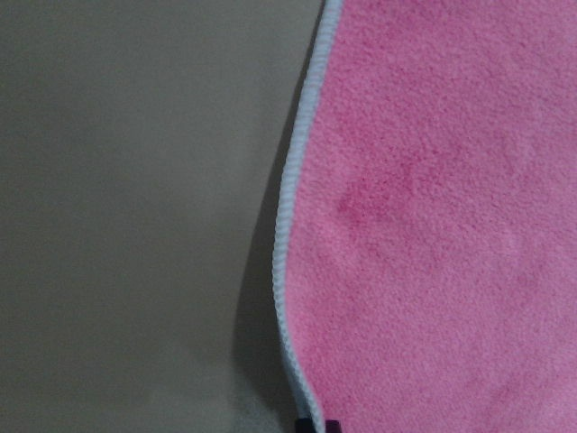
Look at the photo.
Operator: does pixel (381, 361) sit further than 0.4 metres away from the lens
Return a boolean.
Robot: false
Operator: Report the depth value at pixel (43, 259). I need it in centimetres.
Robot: 13.8 centimetres
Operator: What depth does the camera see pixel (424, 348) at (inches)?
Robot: 7.1 inches
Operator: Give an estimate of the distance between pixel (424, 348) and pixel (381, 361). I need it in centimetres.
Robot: 2.1 centimetres
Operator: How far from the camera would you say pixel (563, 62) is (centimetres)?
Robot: 18.6 centimetres
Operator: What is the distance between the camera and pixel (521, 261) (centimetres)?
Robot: 19.1 centimetres
